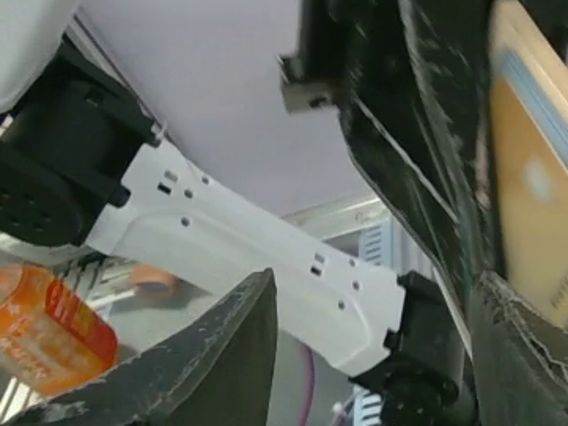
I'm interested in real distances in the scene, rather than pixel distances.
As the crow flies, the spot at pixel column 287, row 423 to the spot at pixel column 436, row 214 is 47.8cm.
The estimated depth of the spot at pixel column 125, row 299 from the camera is 88.3cm.
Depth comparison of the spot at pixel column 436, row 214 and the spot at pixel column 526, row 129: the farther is the spot at pixel column 436, row 214.
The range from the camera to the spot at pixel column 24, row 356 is 73.4cm.
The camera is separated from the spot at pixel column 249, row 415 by 11.6cm.
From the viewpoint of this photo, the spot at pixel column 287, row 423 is 62.4cm away.
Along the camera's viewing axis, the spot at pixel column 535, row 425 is 8.2cm out.
